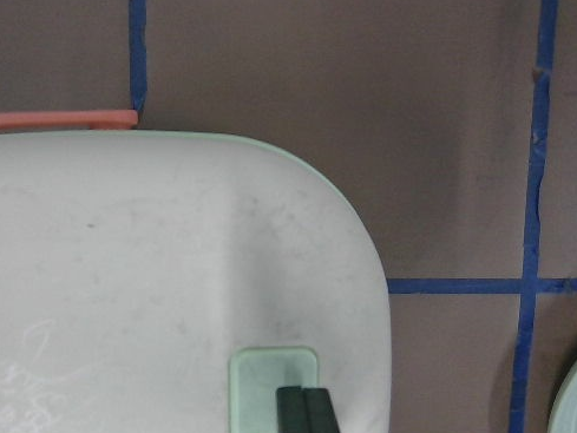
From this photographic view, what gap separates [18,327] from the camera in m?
0.15

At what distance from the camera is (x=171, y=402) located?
0.510 ft

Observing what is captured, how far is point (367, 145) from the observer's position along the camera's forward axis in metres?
0.34

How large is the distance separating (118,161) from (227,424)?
8.3cm

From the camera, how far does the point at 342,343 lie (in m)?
0.16

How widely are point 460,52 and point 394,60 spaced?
4.0 centimetres

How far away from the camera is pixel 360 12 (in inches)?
12.73

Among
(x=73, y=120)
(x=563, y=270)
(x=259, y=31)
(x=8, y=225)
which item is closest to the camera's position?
(x=8, y=225)

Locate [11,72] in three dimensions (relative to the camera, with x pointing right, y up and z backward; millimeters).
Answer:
(-164, 85, -316)

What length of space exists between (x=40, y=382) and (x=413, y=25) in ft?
0.91

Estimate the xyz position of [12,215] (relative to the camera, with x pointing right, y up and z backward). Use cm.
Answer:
(-7.7, 0.0, -15.0)

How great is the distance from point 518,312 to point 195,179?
0.905 feet

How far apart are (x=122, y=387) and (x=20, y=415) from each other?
30 mm

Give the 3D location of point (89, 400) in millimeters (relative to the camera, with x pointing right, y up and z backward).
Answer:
(-57, -53, -153)

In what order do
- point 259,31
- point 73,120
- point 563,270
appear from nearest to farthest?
point 73,120 → point 259,31 → point 563,270

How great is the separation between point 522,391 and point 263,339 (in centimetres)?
27.5

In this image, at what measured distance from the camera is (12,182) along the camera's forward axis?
0.15 metres

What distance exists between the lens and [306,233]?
15.7 centimetres

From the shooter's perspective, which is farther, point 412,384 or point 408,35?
point 412,384

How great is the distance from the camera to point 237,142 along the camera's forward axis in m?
0.17

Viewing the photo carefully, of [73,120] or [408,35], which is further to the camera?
[408,35]

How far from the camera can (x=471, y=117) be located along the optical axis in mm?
336
